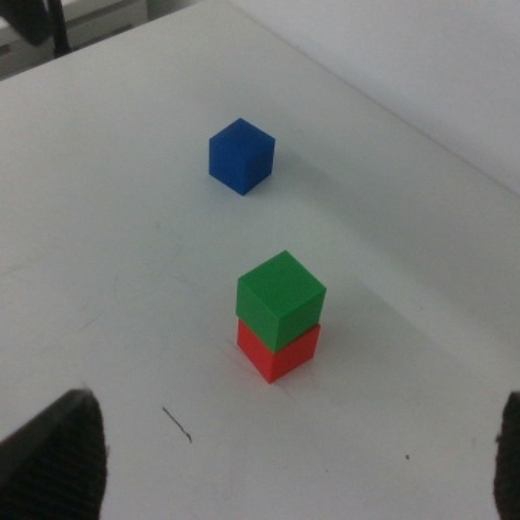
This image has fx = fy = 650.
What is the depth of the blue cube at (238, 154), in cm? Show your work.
Actual span ~ 7.0 cm
Opposite edges: (213, 137), (268, 174)
Span in pixels = sqrt((268 - 213)**2 + (174 - 137)**2) = 66 px
Depth = focal length * actual span / span in pixels = 650 * 7.0 / 66 = 68.9 cm
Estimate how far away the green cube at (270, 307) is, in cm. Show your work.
Actual span ~ 6.5 cm
Opposite edges: (250, 327), (308, 272)
Span in pixels = sqrt((308 - 250)**2 + (327 - 272)**2) = 80 px
Depth = focal length * actual span / span in pixels = 650 * 6.5 / 80 = 52.8 cm
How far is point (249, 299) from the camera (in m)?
0.51
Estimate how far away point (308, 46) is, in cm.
87.8
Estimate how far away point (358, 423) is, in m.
0.55
